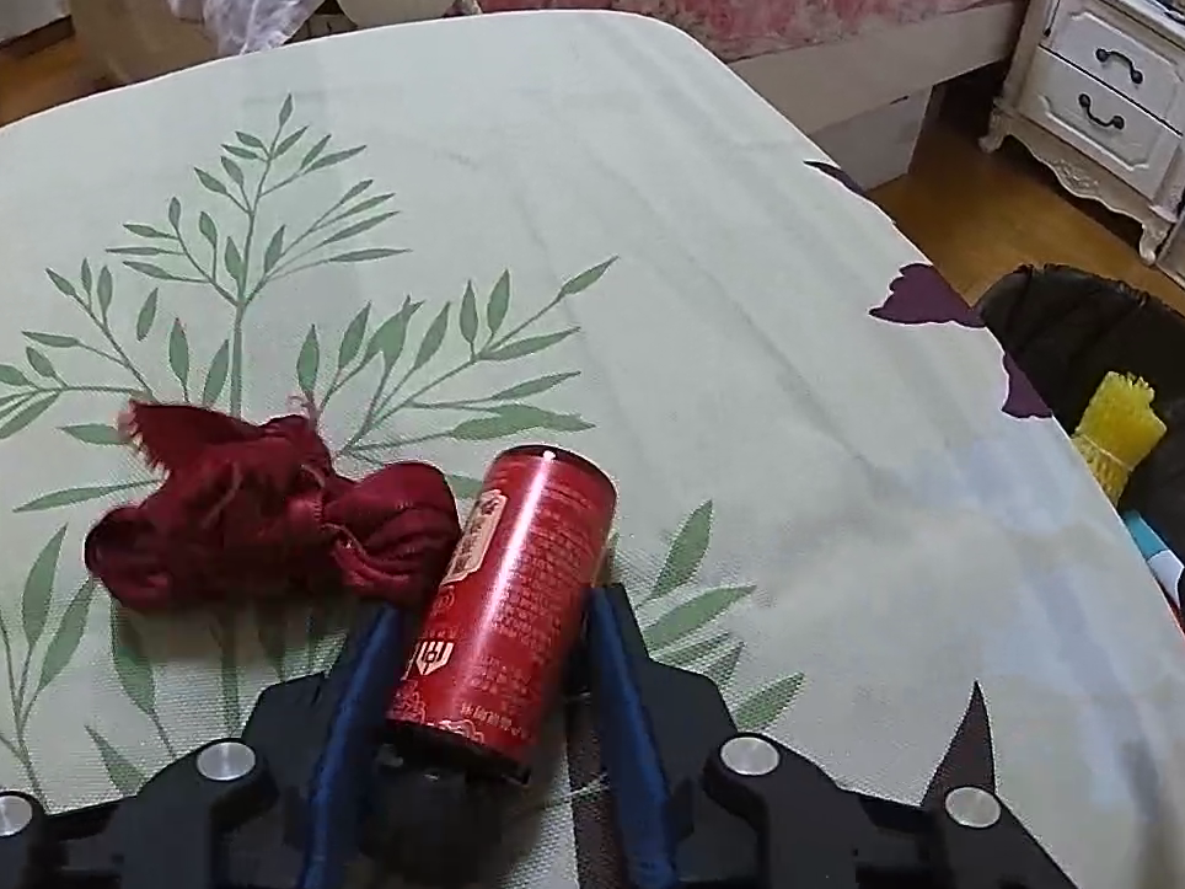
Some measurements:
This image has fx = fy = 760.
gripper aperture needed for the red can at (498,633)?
0.021 m.
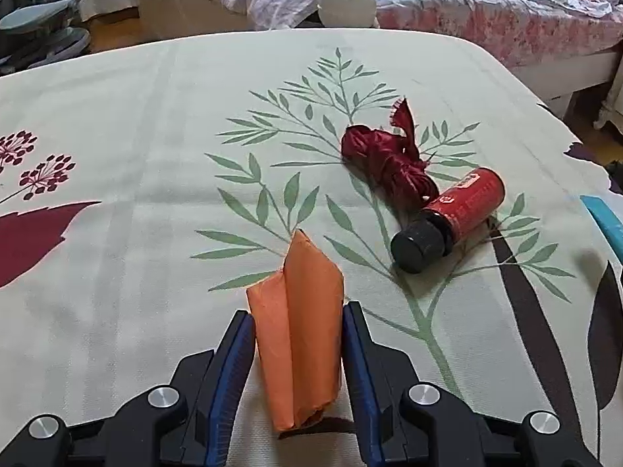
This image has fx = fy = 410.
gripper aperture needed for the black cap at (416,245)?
0.023 m.
